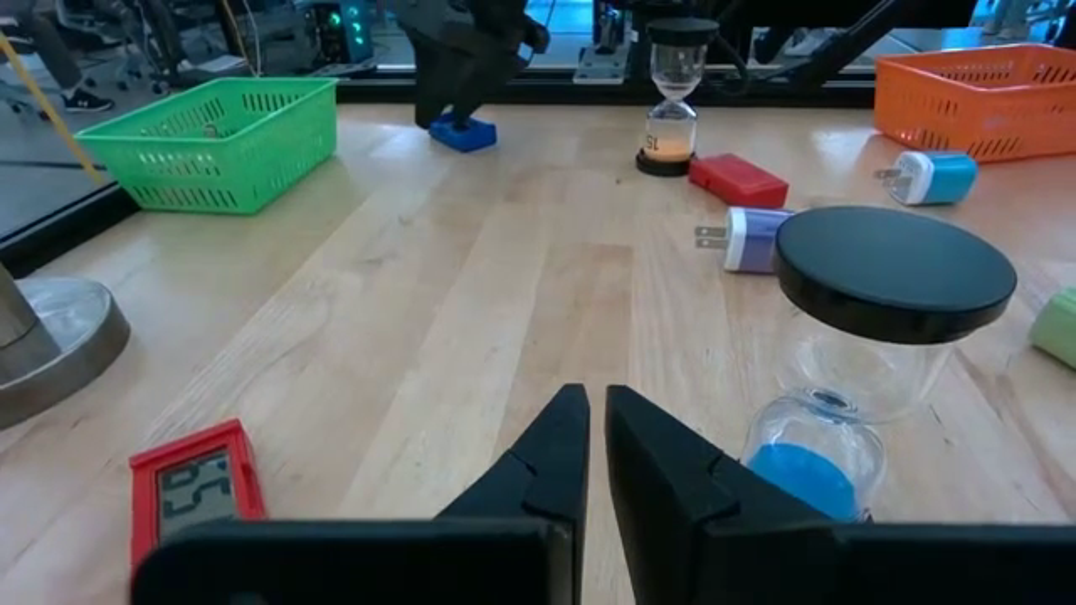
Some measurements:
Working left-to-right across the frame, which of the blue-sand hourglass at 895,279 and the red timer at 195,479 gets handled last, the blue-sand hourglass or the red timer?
the blue-sand hourglass
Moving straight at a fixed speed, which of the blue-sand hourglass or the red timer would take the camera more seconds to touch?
the red timer
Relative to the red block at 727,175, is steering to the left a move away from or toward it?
away from
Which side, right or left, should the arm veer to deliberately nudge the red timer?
left
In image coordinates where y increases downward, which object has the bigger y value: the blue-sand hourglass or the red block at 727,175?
the blue-sand hourglass
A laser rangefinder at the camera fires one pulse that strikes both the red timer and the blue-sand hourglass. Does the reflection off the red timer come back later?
yes
